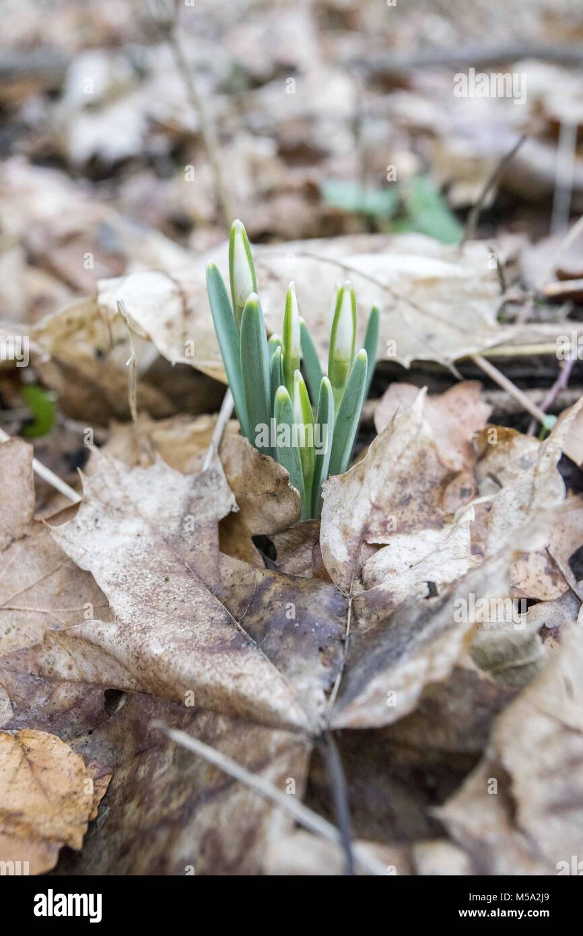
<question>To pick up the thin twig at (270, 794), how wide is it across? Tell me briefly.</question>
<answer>That'd be about 0.1 inches.</answer>
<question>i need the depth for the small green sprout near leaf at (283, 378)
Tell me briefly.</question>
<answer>The small green sprout near leaf at (283, 378) sits about 8.2 inches away.</answer>
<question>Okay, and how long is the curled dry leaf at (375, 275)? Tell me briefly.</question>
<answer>I make the curled dry leaf at (375, 275) about 5.9 inches.</answer>
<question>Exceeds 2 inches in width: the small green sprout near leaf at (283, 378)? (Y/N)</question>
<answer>N</answer>
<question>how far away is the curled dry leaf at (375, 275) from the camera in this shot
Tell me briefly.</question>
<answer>11.0 inches, roughly.</answer>
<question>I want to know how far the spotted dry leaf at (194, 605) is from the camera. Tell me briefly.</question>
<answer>I'd estimate 8.0 inches.</answer>
